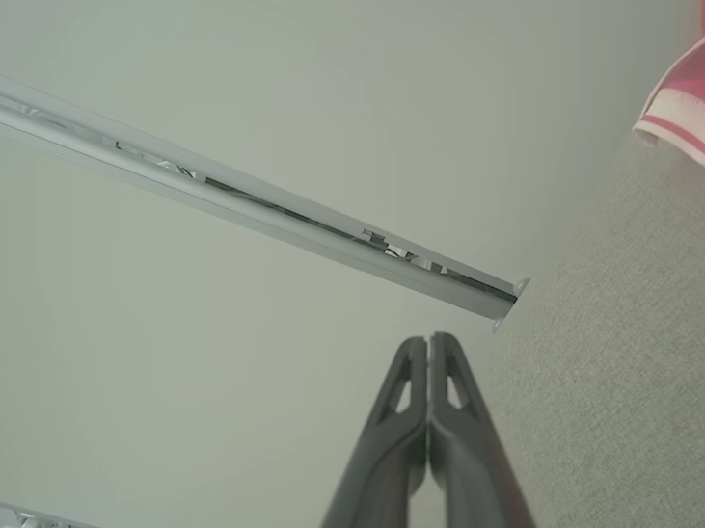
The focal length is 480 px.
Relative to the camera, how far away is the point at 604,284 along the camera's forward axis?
0.881ft

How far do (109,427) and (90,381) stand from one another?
117 mm

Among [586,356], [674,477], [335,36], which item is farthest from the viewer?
[335,36]

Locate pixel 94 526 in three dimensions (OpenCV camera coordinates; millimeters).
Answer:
(-565, 580, 1118)

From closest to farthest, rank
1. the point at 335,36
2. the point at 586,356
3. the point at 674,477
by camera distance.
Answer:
the point at 674,477 < the point at 586,356 < the point at 335,36

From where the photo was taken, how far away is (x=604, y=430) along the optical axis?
0.717 feet

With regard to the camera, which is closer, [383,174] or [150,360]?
[383,174]

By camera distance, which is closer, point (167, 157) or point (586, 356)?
point (586, 356)

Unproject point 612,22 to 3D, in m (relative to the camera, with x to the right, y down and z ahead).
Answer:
(0.298, -0.280, 0.510)

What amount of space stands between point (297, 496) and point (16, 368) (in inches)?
22.28

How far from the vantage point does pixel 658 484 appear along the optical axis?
17.5 cm

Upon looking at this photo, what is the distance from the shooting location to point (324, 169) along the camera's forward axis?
0.662m

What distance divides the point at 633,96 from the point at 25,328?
957 mm

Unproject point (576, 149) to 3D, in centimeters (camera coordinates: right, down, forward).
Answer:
(29.5, -15.2, 59.6)

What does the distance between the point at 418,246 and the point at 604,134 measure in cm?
29.6

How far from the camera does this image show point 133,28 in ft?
1.976

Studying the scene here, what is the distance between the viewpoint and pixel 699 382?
172 mm

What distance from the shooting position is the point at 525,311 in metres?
0.384

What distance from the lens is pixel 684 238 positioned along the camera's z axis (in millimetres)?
214

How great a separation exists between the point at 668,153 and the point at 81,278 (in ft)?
2.571

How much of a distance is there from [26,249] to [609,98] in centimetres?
82.9

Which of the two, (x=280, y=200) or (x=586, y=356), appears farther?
(x=280, y=200)

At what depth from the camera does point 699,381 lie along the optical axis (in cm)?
17.3
